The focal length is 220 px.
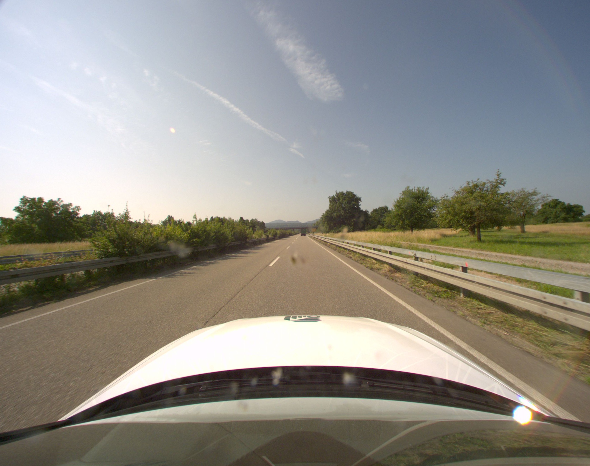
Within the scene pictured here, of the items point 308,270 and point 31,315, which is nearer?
point 31,315

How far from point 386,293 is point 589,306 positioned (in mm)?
3336

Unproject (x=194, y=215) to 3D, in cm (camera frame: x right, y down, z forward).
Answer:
(-695, -103, 1459)

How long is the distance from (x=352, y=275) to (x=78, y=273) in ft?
29.8

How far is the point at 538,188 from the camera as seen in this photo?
129ft

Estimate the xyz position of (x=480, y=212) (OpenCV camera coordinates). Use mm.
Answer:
(13059, -1355, 15907)

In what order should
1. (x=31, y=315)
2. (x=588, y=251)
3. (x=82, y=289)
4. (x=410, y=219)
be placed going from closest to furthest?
(x=31, y=315), (x=82, y=289), (x=588, y=251), (x=410, y=219)

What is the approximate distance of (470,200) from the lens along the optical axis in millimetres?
17994

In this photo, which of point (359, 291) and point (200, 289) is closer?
point (359, 291)

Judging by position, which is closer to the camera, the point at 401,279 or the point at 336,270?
the point at 401,279

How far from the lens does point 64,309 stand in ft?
15.5

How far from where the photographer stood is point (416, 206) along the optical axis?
30842 mm

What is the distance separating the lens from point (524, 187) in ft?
127

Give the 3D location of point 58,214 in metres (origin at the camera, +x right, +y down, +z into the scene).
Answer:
(-44.28, -3.03, 40.58)

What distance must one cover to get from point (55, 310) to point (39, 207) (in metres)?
54.0

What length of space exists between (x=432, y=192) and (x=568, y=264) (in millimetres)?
25085

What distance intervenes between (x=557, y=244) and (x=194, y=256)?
25.4 metres

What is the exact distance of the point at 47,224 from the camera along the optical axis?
1520 inches

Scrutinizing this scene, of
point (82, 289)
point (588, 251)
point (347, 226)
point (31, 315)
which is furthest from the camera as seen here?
point (347, 226)

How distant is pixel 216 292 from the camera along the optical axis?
5.87 metres

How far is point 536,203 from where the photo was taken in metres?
37.1

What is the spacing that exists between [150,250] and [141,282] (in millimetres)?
3029

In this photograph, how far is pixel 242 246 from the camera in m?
25.1
